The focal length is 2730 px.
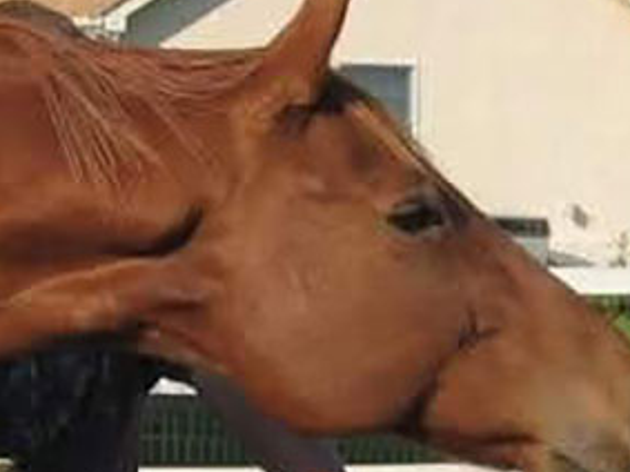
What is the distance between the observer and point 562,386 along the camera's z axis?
3343 mm

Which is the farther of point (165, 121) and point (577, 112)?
point (577, 112)

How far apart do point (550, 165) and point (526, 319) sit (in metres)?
25.7

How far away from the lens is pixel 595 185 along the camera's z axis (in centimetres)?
2917

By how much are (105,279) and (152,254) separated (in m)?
0.07

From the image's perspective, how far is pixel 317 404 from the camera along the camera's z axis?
325 cm

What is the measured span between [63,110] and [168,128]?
127 mm

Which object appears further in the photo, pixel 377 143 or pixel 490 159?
pixel 490 159

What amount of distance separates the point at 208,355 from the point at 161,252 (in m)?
0.14

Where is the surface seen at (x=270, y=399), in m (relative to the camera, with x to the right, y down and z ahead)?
(-0.05, 0.20, 3.27)

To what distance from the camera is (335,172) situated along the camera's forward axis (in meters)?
3.26

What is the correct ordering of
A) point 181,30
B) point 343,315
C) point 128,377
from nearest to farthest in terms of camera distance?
point 343,315 → point 128,377 → point 181,30

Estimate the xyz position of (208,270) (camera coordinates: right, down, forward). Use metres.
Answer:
(-0.13, 0.04, 3.26)

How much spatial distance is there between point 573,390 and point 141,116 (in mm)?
625

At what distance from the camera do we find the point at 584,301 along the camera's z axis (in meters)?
3.43

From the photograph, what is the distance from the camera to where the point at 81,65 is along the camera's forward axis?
129 inches

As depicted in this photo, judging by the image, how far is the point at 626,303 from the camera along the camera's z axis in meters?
13.9

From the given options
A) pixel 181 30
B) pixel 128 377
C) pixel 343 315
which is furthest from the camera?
pixel 181 30

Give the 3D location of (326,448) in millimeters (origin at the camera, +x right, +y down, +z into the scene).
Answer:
(16, 302, 3885)

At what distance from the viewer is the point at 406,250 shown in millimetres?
3262

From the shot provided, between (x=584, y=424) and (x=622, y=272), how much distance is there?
8.21m

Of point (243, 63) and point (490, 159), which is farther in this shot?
point (490, 159)

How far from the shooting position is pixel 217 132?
3.26 metres
